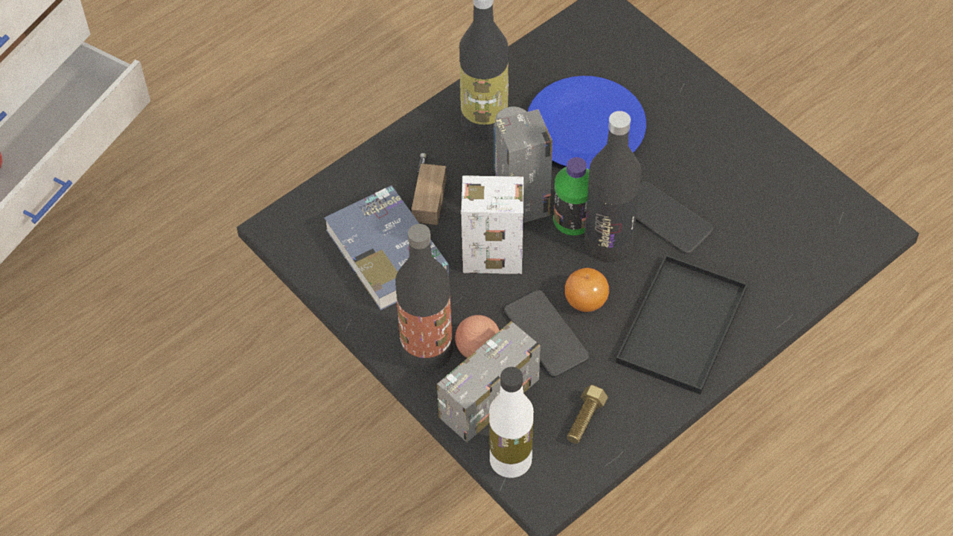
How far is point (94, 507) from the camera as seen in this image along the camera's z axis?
307.3 cm

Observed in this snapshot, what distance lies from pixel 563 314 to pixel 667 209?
253 mm

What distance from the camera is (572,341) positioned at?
253.4 cm

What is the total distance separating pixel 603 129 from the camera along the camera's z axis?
2.766 m

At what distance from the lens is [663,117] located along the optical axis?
9.138 feet

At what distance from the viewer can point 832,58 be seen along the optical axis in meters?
3.656

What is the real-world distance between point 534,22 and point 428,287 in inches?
58.93

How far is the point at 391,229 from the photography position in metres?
2.622

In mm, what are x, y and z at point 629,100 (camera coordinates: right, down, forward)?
(251, -274, 2786)

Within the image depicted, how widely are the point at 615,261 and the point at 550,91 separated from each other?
0.344 metres

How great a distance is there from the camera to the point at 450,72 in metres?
3.646

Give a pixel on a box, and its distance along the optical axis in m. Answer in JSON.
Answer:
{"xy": [492, 224], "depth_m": 2.508}

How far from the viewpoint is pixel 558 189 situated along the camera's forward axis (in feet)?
8.476

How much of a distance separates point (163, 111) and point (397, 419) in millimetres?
908

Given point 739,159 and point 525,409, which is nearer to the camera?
point 525,409

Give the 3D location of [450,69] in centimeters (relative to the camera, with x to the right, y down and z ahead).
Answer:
(-5.7, -42.6, 365.1)

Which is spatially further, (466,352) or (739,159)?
(739,159)

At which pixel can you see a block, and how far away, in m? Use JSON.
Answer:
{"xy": [429, 193], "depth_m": 2.660}

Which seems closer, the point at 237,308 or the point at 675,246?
the point at 675,246
